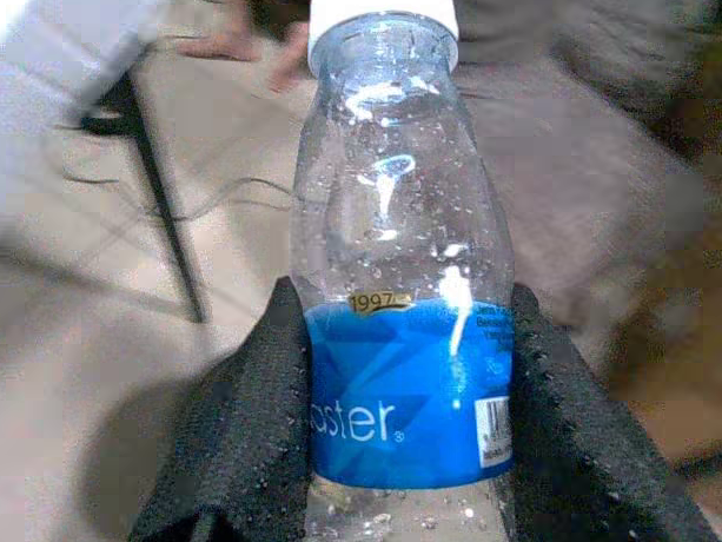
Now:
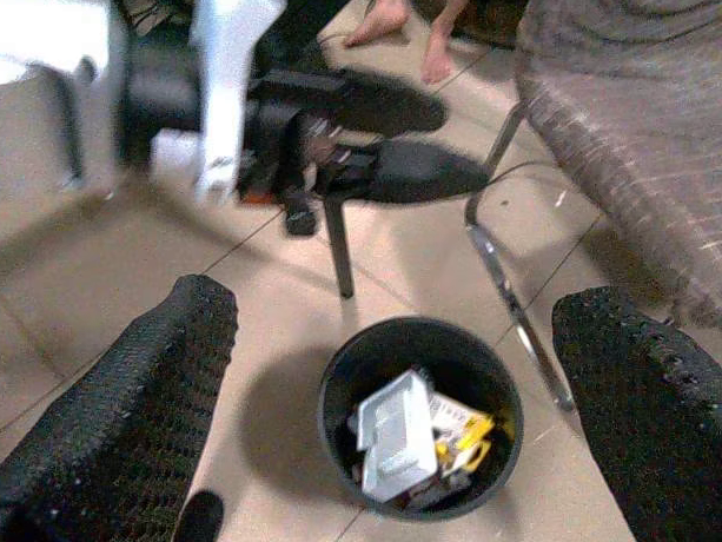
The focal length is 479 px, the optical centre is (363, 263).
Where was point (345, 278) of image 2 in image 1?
[193, 300]
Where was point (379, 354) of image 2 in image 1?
hidden
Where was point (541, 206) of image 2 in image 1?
hidden
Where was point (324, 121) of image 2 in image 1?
moved
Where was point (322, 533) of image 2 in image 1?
out of view
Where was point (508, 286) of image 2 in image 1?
hidden
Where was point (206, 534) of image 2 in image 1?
out of view
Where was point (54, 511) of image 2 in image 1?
on the gripper
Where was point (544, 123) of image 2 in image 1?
hidden
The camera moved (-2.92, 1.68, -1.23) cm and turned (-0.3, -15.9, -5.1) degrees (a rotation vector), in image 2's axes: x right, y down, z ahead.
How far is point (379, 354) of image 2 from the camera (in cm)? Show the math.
Same point in image 1: hidden, so can't triangulate
Depth ≈ 70.3 cm
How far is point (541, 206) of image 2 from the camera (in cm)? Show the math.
Same point in image 1: hidden, so can't triangulate
Depth ≈ 103.2 cm
